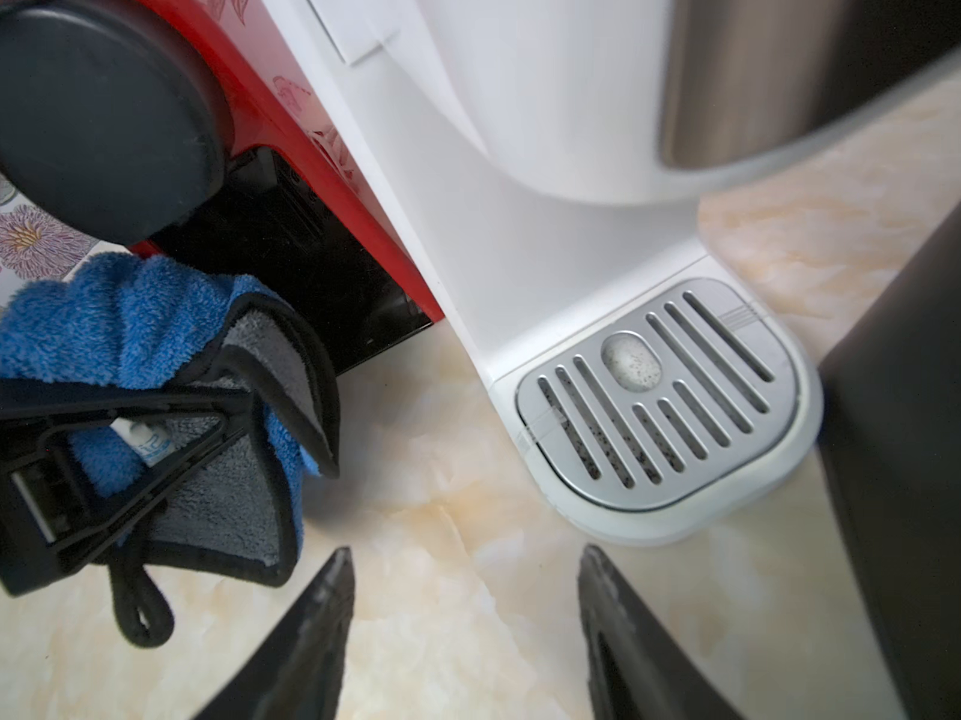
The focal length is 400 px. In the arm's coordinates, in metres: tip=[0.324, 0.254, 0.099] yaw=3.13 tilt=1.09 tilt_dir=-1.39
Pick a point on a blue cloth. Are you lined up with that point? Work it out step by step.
Blue cloth: at (116, 326)
Going straight down, the gripper lands at: (539, 602)
Error right in the picture ~ -0.115 m
Error up in the picture ~ 0.070 m
Picture right, in the arm's axes = (cos(yaw), sin(yaw)) = (cos(3.13), sin(3.13)) = (-1.000, 0.012)
Picture up, in the arm's axes = (-sin(yaw), cos(yaw)) = (-0.012, -1.000)
Move = error right * picture right + error up * picture up = -0.115 * (-1.000, 0.012) + 0.070 * (-0.012, -1.000) = (0.114, -0.071) m
New position = tip + move = (0.324, 0.254) + (0.114, -0.071) = (0.438, 0.183) m
Length of the move = sqrt(0.114**2 + (-0.071)**2) = 0.134 m
Lined up (within 0.02 m)? 0.134 >= 0.02, so no
